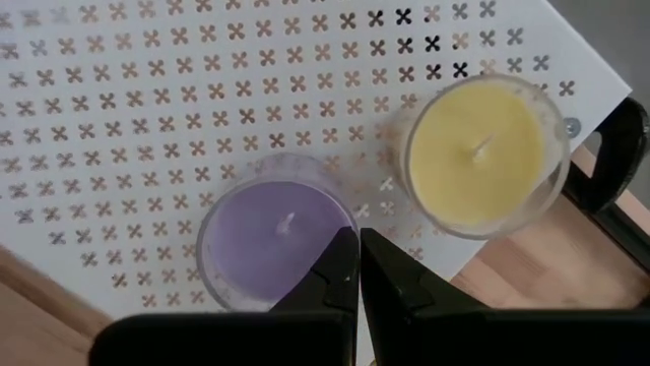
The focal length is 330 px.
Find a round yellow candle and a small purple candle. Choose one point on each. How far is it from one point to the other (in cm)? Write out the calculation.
Round yellow candle: pixel (477, 146), depth ≈ 10.2 cm
Small purple candle: pixel (274, 223), depth ≈ 11.3 cm
Difference across the image ≈ 6.9 cm
Depth difference = 11.3 − 10.2 = 1.1 cm
Straight-line distance = √(difference across the image² + depth difference²) = √(6.9² + 1.1²) = 7.0 cm
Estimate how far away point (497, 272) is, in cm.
32.4
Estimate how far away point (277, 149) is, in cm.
13.6
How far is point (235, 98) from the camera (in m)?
0.131
